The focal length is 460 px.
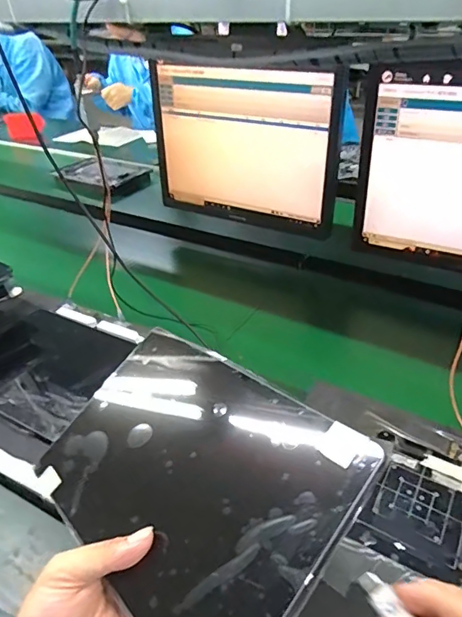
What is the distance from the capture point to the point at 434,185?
0.688 meters

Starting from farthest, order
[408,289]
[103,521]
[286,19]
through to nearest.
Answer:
[408,289] → [286,19] → [103,521]

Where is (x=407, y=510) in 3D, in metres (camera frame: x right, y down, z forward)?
(0.164, 0.188, 0.430)

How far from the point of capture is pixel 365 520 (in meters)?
0.423

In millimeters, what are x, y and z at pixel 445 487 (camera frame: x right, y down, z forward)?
(206, 171, 444)

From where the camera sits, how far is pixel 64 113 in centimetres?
222.6

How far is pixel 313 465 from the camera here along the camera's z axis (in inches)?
11.37

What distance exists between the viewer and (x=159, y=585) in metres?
0.283

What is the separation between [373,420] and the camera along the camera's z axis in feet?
1.680

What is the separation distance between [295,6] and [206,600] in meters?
0.428

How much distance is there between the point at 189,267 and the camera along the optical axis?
3.172 ft

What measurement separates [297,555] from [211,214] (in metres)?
0.736

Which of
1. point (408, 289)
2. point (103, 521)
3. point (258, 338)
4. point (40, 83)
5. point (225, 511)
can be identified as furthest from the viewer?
point (40, 83)

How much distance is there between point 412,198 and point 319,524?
1.901 ft

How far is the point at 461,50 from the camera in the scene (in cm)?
38.2

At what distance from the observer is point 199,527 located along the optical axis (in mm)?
296

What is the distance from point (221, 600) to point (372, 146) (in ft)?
2.033

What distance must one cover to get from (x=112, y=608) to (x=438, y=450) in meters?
0.342

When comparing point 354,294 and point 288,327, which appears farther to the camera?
point 354,294

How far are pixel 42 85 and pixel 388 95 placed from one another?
1.913 m

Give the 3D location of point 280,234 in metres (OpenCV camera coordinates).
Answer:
(0.093, -0.140, 0.871)

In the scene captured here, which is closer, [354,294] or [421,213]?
[421,213]

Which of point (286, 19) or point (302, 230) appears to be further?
point (302, 230)
